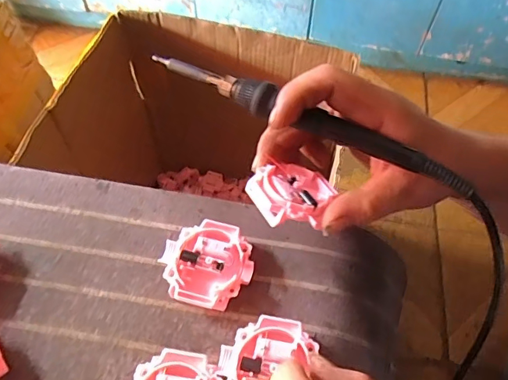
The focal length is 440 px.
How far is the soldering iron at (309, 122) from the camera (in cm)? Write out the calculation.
Opposite edges: (171, 58), (478, 199)
Physical span across the view ≈ 20.0 cm
Apparent span = √((478 - 171)² + (199 - 58)²) = 338 px
Distance = focal length · physical span / apparent span = 440 · 20.0 / 338 = 26.0 cm
